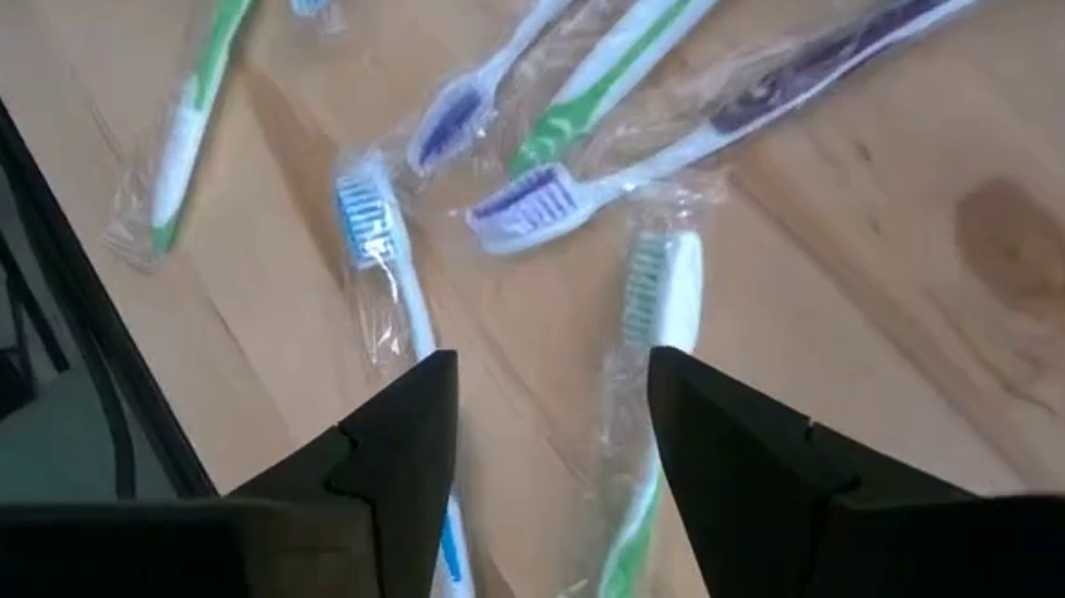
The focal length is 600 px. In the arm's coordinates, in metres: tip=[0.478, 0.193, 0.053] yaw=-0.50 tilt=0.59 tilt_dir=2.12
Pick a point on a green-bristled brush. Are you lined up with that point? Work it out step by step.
Green-bristled brush: at (650, 322)
Going straight down, the gripper lands at: (646, 325)
Error right in the picture: about 0.001 m
Error up in the picture: about 0.000 m
Picture right, in the arm's axes = (cos(yaw), sin(yaw)) = (cos(-0.50), sin(-0.50)) = (0.878, -0.479)
Picture up, in the arm's axes = (-sin(yaw), cos(yaw)) = (0.479, 0.878)
Move = error right * picture right + error up * picture up = 0.001 * (0.878, -0.479) + 0.000 * (0.479, 0.878) = (0.001, 0.000) m
Goal = tip + move = (0.478, 0.193) + (0.001, 0.000) = (0.479, 0.193) m
Length of the move = sqrt(0.001^2 + 0.000^2) = 0.001 m
Lined up (within 0.02 m)? 0.001 < 0.02, so yes
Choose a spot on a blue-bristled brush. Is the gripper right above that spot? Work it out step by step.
Blue-bristled brush: at (379, 221)
Going straight down, the gripper lands at: (646, 325)
Error right in the picture: about -0.076 m
Error up in the picture: about 0.027 m
Picture right, in the arm's axes = (cos(yaw), sin(yaw)) = (cos(-0.50), sin(-0.50)) = (0.878, -0.479)
Picture up, in the arm's axes = (-sin(yaw), cos(yaw)) = (0.479, 0.878)
Move = error right * picture right + error up * picture up = -0.076 * (0.878, -0.479) + 0.027 * (0.479, 0.878) = (-0.054, 0.060) m
Goal = tip + move = (0.478, 0.193) + (-0.054, 0.060) = (0.424, 0.253) m
Length of the move = sqrt((-0.054)^2 + 0.060^2) = 0.081 m
Lined up (within 0.02 m)? 0.081 >= 0.02, so no
